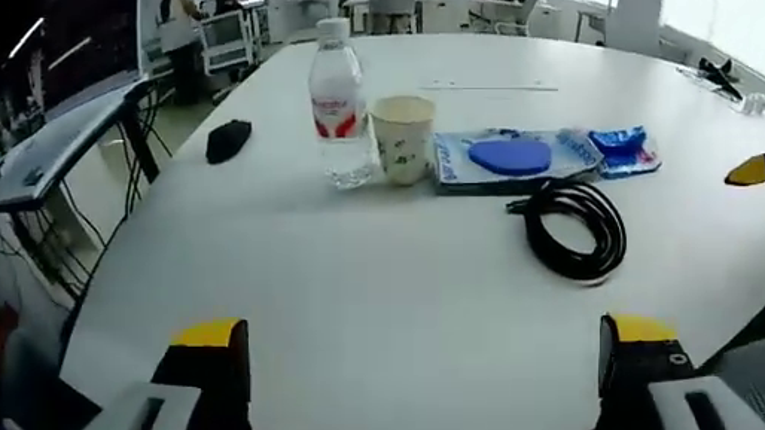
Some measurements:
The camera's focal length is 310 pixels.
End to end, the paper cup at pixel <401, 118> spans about 3.8 inches.
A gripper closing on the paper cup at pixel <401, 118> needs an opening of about 2.0 inches.
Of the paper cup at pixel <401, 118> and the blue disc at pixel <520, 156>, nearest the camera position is the paper cup.
